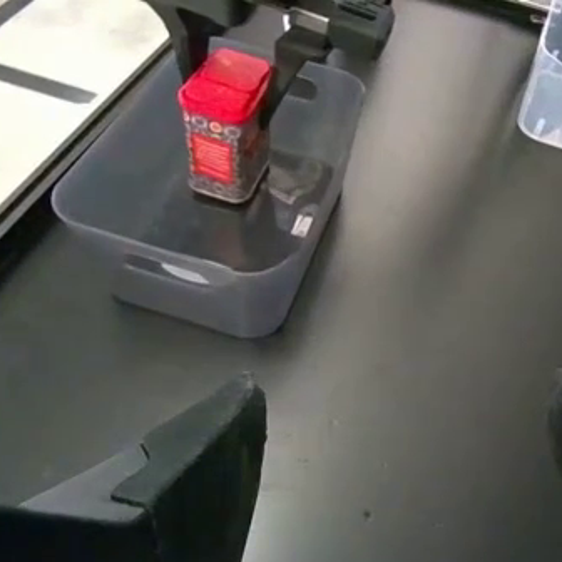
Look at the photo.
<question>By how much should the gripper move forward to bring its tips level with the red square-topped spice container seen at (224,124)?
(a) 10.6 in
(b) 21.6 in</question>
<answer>(a) 10.6 in</answer>
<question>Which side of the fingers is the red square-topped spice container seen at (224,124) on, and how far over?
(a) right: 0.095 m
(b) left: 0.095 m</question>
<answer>(b) left: 0.095 m</answer>
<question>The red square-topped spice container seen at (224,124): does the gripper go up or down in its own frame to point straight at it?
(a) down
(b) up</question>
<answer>(b) up</answer>
